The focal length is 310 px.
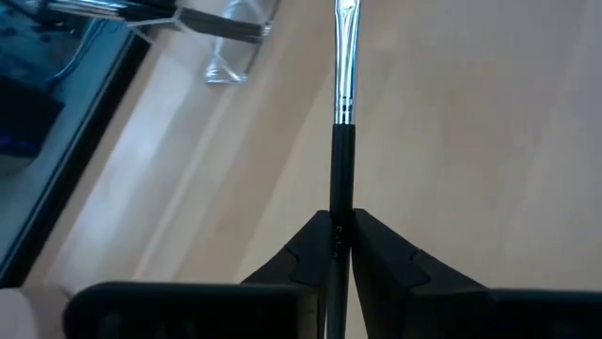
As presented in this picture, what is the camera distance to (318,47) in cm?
24.1

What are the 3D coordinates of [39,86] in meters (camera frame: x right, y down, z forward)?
(-1.992, -0.647, 2.268)

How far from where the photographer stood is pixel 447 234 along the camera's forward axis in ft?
0.534

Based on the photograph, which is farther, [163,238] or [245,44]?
[245,44]

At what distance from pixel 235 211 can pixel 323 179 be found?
0.071m

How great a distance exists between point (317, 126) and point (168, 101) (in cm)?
17.0

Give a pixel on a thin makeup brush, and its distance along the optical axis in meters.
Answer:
[342,113], 0.094 meters

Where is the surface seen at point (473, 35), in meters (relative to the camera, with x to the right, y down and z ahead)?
(0.107, -0.086, 0.190)

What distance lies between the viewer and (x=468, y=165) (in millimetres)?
169

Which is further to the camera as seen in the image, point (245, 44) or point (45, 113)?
point (45, 113)

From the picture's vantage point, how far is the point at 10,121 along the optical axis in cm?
207.5

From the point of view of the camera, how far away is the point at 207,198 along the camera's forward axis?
0.242 meters

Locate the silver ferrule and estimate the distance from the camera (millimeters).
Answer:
(345,56), 92 millimeters

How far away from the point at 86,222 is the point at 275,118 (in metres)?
0.224

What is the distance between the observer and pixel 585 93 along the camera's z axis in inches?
6.12

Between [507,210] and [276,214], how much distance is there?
136mm

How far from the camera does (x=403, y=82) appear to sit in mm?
201

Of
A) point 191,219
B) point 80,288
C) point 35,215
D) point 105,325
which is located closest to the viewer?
point 105,325

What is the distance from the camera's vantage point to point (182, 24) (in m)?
0.231
